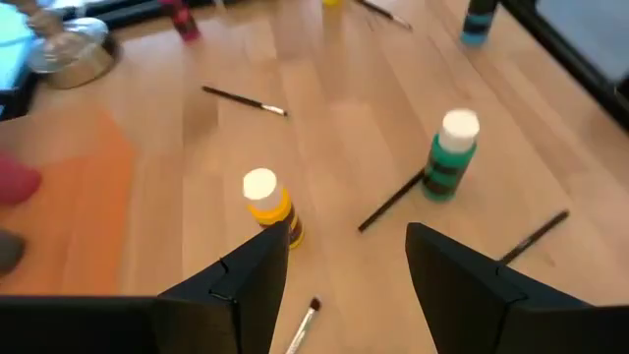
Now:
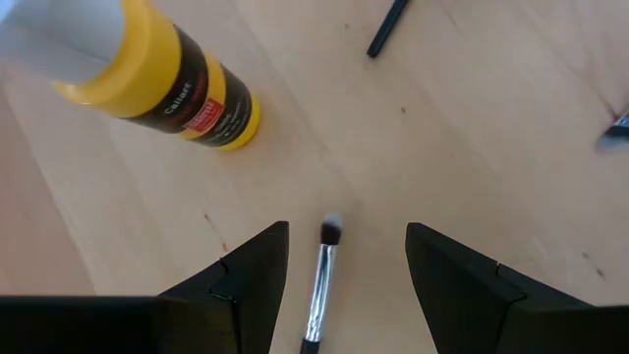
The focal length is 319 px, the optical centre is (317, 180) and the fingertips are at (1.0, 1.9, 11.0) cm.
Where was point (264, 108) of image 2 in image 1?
[305, 237]
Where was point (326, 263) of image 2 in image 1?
[307, 320]
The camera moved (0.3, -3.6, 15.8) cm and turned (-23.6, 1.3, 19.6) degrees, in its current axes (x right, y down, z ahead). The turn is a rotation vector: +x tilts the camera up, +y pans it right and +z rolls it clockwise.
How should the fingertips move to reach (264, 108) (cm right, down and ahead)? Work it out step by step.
Same point in image 1: (305, 237)
Lens distortion: small
Corrected for the turn = (305, 237) rotated by (23.6, -1.3, -19.6) degrees = (295, 108)
Disparity in x = 295 − 264 = 31 px
Pixels from centre = 295 − 317 = -22 px
Depth = (focal length × move right − pixels from centre × move ahead) / disparity = (319 × 0.3 − (-22) × 15.8) / 31 = (95.7 − (-347.6)) / 31 = 443.3 / 31 = 14.3 cm
Right of the camera = (x − centre x) × depth / focal length = (264 − 317) × 14.3 / 319 = -2.4 cm
Down from the camera = (y − centre y) × depth / focal length = (108 − 180) × 14.3 / 319 = -3.2 cm
From the fingertips = (right, down, depth) − fingertips = (-2.4, -3.2, 14.3) − (1.0, 1.9, 11.0) = (-3.4, -5.1, 3.3) cm
Would the fingertips close on that exact spot? no
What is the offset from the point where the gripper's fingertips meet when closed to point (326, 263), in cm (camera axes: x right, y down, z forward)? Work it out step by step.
Same point in image 1: (307, 320)
Lens distortion: small
Corrected for the turn = (307, 320) rotated by (23.6, -1.3, -19.6) degrees = (323, 180)
Disparity in y = 180 − 263 = -83 px
Pixels from centre = 180 − 180 = 0 px
Depth = (focal length × move down − pixels from centre × move ahead) / disparity = (319 × (-3.6) − 0 × 15.8) / (-83) = (-1148.4 − 0) / (-83) = -1148.4 / (-83) = 13.8 cm
Right of the camera = (x − centre x) × depth / focal length = (326 − 317) × 13.8 / 319 = 0.4 cm
Down from the camera = (y − centre y) × depth / focal length = (263 − 180) × 13.8 / 319 = 3.6 cm
From the fingertips = (right, down, depth) − fingertips = (0.4, 3.6, 13.8) − (1.0, 1.9, 11.0) = (-0.6, 1.7, 2.8) cm
Would the fingertips close on that exact spot? no
